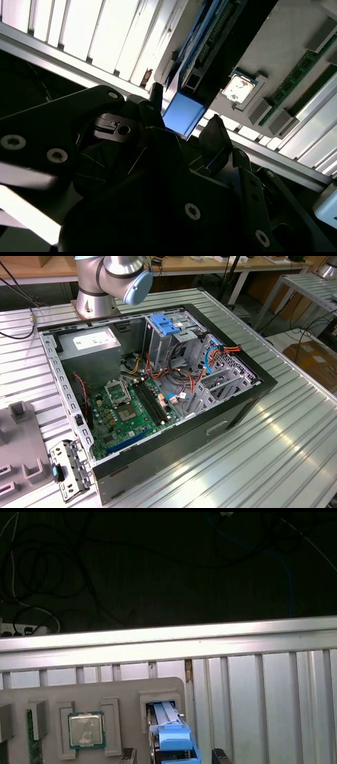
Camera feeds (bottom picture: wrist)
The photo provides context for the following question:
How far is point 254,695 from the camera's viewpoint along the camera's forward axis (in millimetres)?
304

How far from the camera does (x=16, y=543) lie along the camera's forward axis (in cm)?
112.9

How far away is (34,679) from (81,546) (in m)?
0.97

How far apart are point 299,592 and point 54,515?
42.71 inches

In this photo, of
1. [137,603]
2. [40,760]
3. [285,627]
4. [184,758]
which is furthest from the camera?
[137,603]

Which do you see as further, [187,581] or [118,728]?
[187,581]

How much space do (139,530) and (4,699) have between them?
1018 millimetres

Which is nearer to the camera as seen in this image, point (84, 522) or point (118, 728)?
point (118, 728)

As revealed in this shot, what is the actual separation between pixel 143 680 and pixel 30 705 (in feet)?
0.37

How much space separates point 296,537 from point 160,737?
4.226 feet

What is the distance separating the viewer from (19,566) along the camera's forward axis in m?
1.12

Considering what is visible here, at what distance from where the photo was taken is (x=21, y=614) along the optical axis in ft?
3.63

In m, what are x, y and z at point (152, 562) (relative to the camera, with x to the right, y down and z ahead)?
(-0.067, -0.311, 1.148)

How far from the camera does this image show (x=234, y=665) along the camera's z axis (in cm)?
30.4

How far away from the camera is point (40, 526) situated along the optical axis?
3.724 feet

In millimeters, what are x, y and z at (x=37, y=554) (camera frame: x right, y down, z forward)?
(-546, -349, 1128)

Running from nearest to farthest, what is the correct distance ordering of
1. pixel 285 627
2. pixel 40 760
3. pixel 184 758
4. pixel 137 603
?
pixel 184 758
pixel 40 760
pixel 285 627
pixel 137 603

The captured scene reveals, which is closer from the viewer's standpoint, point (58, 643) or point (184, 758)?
point (184, 758)

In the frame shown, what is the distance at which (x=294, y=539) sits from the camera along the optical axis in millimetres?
1200

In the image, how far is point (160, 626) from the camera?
113.0cm

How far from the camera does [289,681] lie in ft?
1.01

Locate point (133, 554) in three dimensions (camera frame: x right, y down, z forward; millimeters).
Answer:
(-146, -345, 1145)

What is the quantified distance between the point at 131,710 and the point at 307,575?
1.16m
